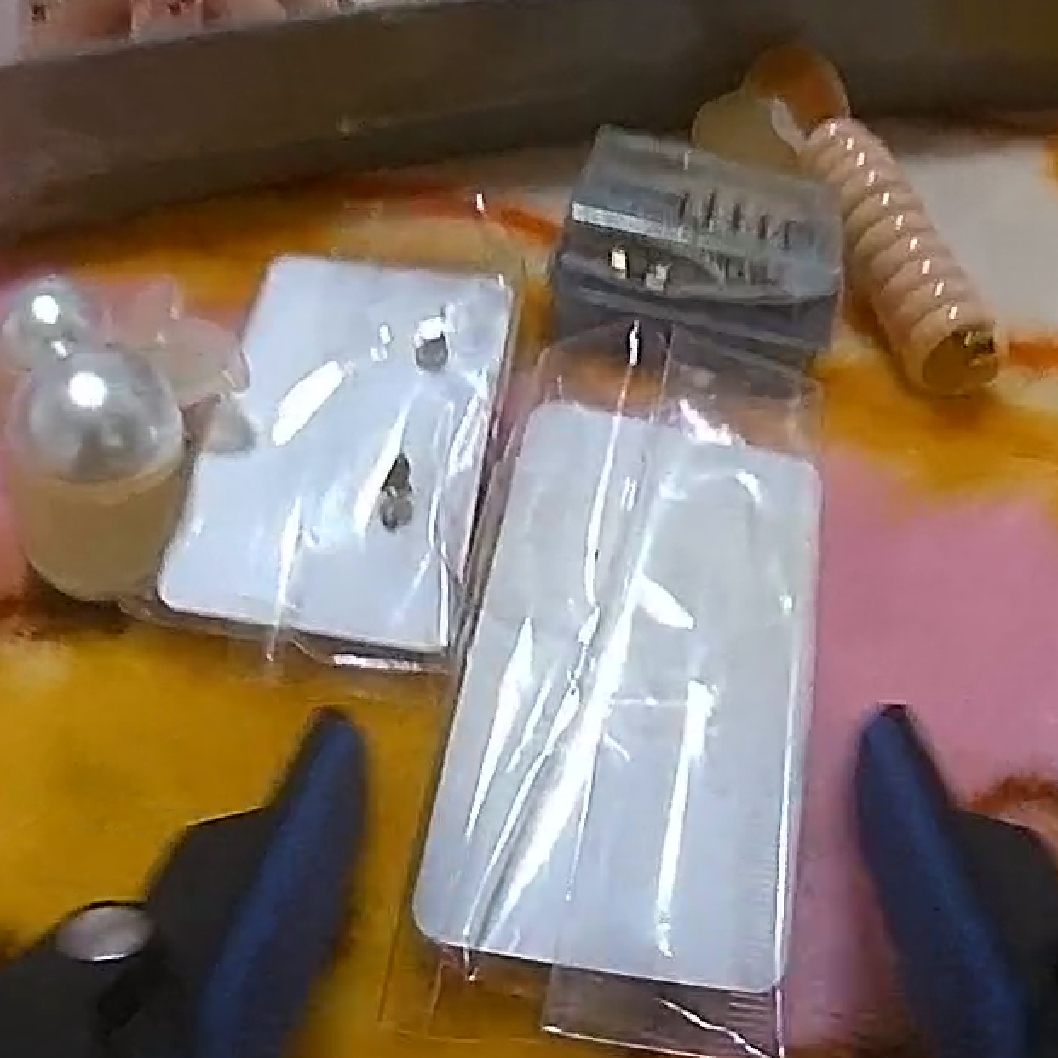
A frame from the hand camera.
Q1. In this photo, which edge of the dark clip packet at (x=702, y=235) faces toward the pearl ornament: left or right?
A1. left

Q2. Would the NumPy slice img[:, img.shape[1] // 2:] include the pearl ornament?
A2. no

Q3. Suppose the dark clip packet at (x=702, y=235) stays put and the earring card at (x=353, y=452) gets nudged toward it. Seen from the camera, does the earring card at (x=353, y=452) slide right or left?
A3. right

